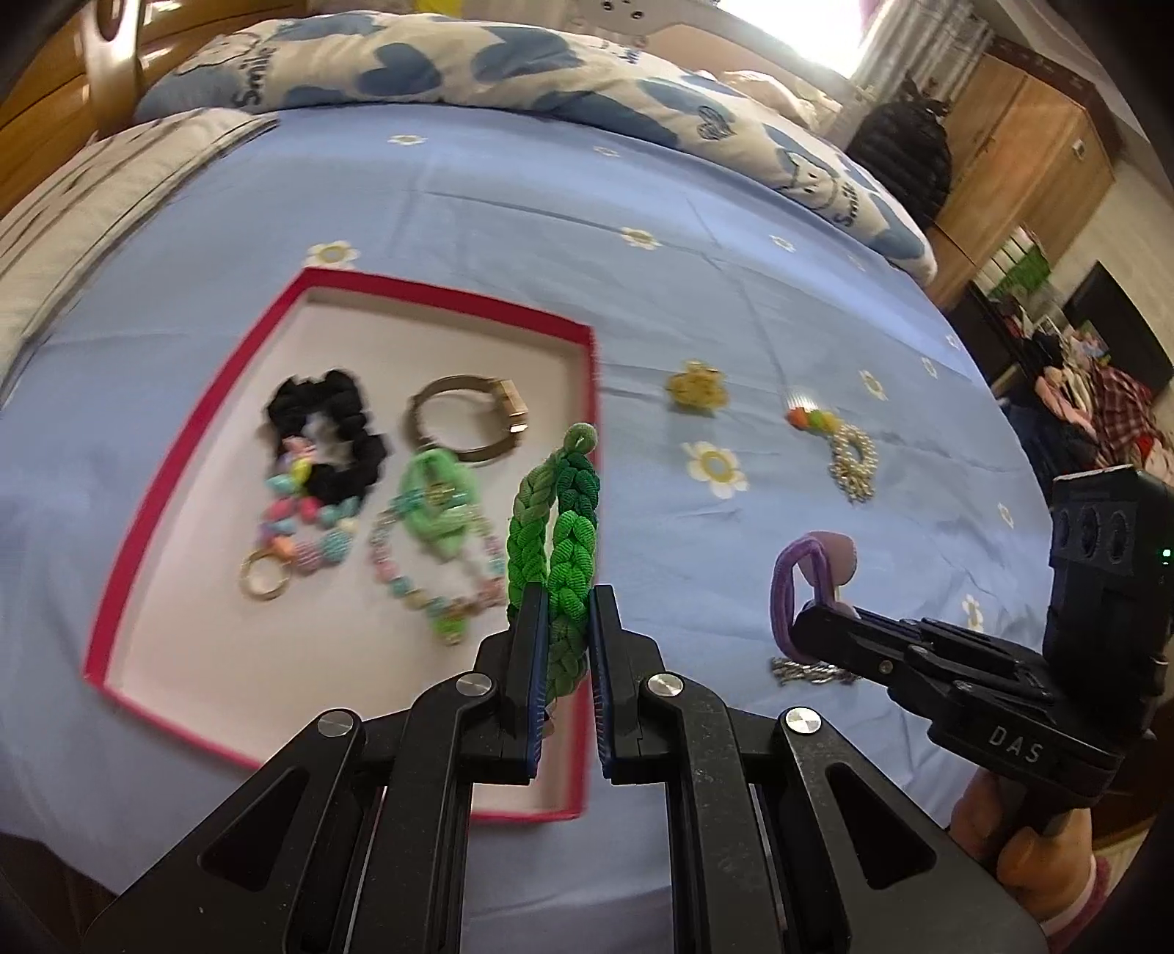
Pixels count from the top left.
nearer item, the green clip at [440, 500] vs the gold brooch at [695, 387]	green clip
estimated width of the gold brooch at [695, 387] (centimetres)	4
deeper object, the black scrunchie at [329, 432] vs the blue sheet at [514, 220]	blue sheet
